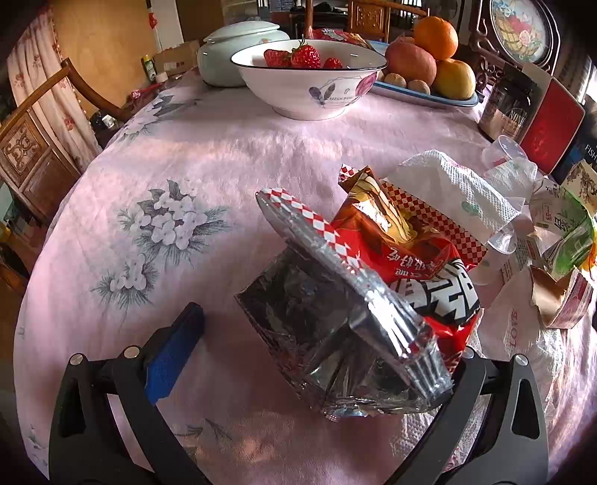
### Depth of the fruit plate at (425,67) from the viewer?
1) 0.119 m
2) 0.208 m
2

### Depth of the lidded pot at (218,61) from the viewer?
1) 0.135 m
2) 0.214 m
2

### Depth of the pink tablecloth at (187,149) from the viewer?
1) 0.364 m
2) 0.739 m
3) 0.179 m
3

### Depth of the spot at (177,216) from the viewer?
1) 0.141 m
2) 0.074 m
1

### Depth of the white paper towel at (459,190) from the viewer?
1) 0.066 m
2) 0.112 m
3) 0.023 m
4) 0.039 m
2

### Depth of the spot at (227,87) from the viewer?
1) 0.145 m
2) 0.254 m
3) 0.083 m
2

